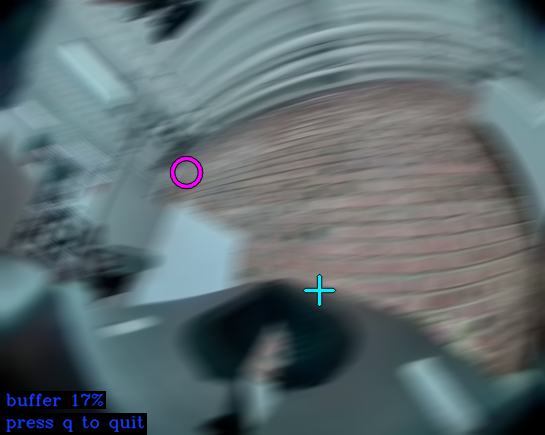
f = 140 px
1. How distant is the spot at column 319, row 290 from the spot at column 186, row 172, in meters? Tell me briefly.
That's roughly 1.68 metres.
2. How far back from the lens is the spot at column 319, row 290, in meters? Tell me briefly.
It's roughly 0.09 metres from the lens.
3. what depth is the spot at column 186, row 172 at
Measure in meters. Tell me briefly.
Roughly 1.35 metres.
